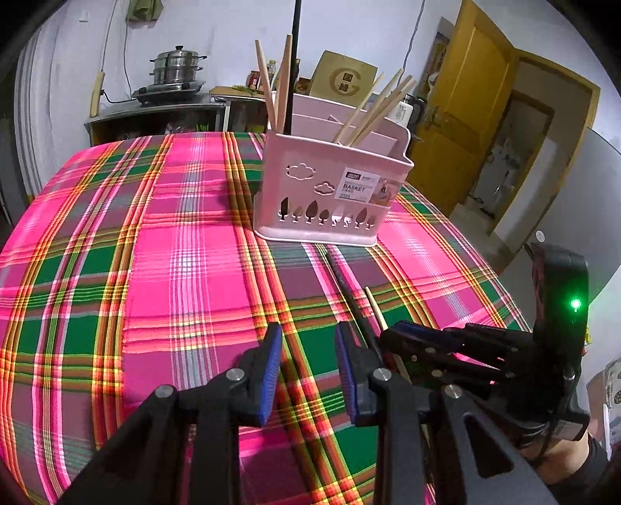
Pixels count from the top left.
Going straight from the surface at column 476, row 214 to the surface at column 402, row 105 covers 105 in.
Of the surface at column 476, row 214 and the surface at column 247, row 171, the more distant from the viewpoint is the surface at column 476, row 214.
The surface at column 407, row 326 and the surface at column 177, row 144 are 19 in apart.
